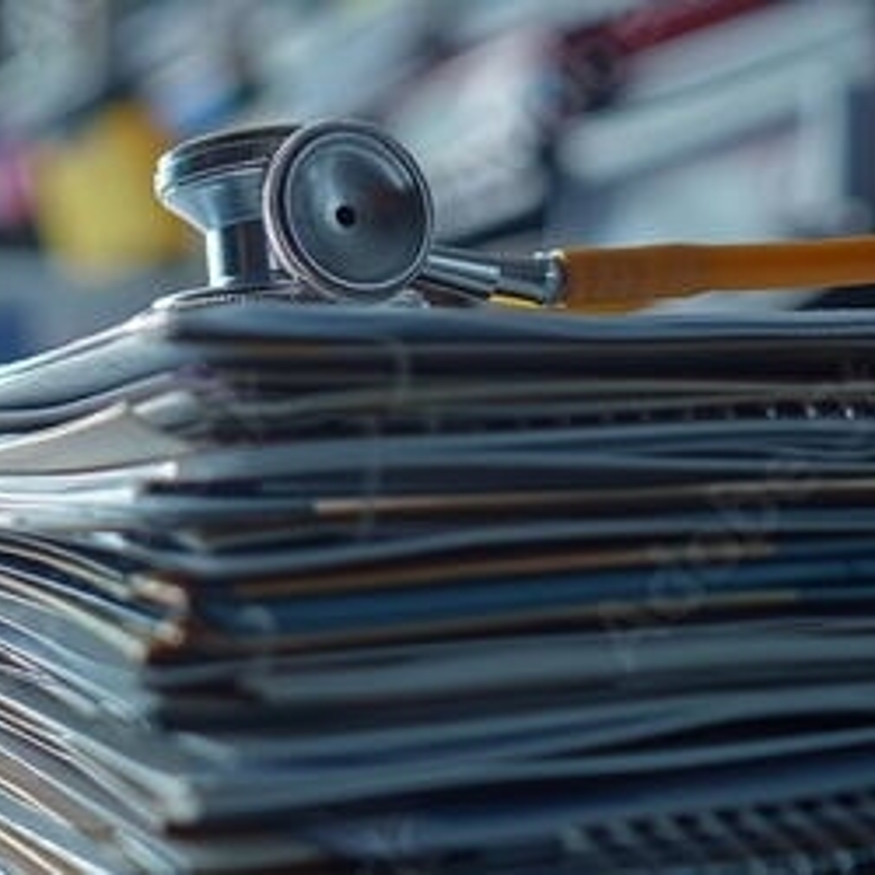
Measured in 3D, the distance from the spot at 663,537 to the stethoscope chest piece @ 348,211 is 10 centimetres.
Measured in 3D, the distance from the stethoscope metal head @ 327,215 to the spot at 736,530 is 11 centimetres.
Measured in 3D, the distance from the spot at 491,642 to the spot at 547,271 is 11 centimetres.
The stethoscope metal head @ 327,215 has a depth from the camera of 60 centimetres.
